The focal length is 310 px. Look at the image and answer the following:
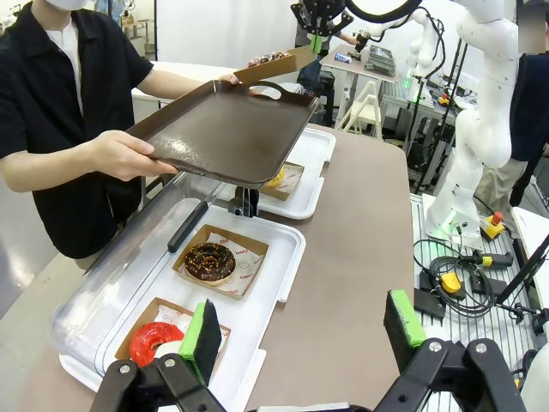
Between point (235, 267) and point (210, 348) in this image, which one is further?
point (235, 267)

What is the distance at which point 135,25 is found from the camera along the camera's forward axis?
312.7 centimetres

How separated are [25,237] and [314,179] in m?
1.964

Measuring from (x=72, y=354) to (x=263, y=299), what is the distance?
13.05 inches

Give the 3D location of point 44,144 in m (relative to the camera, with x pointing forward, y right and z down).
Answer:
(0.463, -0.430, -0.123)

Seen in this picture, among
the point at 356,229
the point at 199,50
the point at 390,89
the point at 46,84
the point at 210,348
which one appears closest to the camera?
the point at 210,348

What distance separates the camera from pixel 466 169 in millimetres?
819

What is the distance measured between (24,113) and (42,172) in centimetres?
12.9

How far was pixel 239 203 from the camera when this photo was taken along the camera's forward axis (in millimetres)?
638

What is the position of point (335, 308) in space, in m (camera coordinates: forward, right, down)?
(0.544, 0.114, 0.180)

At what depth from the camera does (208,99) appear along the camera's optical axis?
71.3cm

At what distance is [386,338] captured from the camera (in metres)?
0.502

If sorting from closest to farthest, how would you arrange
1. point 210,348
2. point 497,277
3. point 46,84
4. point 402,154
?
point 210,348, point 46,84, point 497,277, point 402,154

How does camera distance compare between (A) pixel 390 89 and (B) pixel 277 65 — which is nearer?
(B) pixel 277 65

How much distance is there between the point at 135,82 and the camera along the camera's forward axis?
2.279 feet

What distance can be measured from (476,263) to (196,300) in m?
0.821

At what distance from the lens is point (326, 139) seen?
99.8cm

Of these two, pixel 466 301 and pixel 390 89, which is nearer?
pixel 466 301

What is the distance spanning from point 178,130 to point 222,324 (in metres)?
0.373

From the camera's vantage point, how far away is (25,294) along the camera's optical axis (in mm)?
1320

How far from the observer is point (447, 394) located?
0.533 m

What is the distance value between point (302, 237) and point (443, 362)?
1.777 feet

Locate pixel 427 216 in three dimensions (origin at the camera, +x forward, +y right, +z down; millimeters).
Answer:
(998, 538, 22)
